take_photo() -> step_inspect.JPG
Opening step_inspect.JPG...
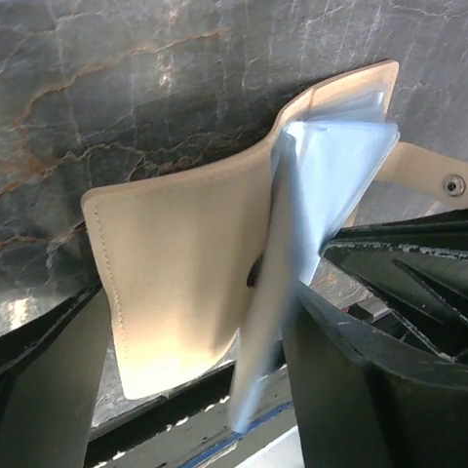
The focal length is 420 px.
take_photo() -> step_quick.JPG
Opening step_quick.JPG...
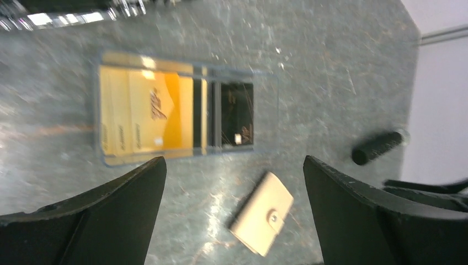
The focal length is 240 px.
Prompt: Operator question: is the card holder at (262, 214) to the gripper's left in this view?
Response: no

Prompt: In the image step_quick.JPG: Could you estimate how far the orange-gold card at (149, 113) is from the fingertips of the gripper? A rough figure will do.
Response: 14 centimeters

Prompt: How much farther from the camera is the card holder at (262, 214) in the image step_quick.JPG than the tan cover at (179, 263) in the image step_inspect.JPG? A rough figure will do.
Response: 20 centimeters

